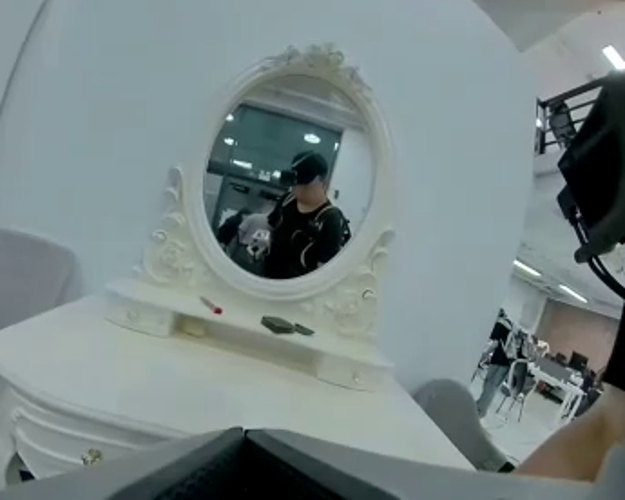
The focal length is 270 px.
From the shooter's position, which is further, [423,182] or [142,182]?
[423,182]

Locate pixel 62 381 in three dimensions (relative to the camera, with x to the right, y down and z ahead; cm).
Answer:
(-38.1, 19.8, 27.7)

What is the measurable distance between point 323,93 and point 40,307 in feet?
3.420

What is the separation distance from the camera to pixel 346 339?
76.2 cm

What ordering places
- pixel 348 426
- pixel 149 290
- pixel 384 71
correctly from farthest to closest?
pixel 384 71, pixel 149 290, pixel 348 426

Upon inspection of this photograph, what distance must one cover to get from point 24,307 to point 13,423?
19.16 inches

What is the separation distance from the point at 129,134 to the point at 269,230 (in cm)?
49.2

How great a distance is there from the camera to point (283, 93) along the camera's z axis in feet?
2.430

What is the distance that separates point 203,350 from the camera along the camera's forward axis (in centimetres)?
57.9

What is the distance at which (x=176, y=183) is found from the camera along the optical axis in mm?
658

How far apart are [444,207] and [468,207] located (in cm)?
9.5

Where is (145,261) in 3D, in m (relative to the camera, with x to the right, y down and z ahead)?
(-0.444, 0.021, 0.648)

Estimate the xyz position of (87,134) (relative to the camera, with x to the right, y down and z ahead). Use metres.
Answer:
(-0.636, -0.380, 0.627)

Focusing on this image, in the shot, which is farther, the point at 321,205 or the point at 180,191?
the point at 321,205

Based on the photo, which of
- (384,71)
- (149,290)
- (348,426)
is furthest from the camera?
(384,71)

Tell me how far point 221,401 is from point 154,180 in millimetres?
603

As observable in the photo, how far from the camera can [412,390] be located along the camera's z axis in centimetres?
85.7

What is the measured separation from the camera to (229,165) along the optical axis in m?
0.722

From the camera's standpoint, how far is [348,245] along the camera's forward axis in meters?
0.787

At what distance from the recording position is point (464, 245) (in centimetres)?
86.4

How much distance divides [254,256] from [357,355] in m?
0.381

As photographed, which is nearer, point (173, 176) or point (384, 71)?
point (173, 176)

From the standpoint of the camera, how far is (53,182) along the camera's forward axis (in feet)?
1.987
